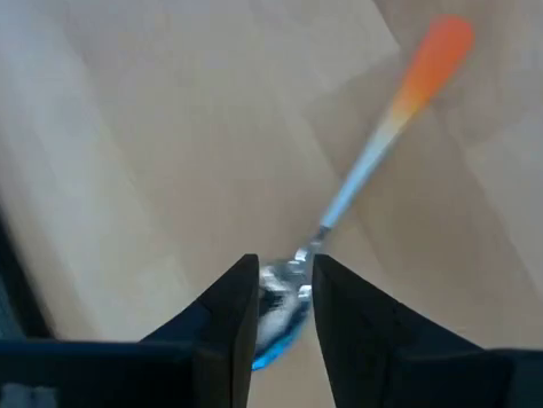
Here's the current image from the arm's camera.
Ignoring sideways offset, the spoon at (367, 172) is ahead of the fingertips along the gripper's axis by 0.05 m.
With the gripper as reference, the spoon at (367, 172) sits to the right.
